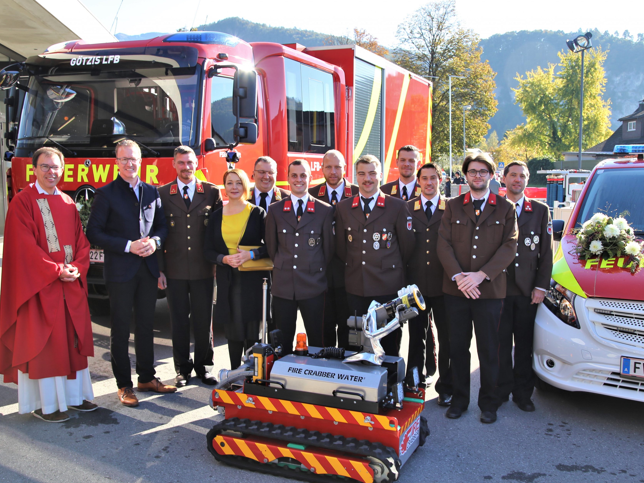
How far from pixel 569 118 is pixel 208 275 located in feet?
155

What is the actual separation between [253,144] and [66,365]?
3.27 metres

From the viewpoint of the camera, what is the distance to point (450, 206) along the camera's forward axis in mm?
4326

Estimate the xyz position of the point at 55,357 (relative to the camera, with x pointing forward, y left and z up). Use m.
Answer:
(4.17, 1.98, -0.86)

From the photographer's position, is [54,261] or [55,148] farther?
[55,148]

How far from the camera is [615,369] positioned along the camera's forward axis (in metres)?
3.91

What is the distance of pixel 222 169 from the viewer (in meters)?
6.03

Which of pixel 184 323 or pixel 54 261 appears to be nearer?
pixel 54 261

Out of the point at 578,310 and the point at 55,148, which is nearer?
the point at 578,310

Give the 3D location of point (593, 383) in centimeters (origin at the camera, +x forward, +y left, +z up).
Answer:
(404, -197, -103)

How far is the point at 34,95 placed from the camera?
20.9 ft

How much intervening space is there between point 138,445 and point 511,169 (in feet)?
11.7

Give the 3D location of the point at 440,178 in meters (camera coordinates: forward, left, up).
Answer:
(4.81, -1.02, 0.54)

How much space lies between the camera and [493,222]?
13.7ft

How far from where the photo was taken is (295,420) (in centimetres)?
354

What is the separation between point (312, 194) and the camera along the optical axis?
541cm

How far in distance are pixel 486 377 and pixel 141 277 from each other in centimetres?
287

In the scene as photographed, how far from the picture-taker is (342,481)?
10.7ft

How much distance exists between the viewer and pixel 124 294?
14.9ft

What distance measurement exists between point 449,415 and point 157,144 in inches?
154

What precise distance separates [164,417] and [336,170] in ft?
8.47
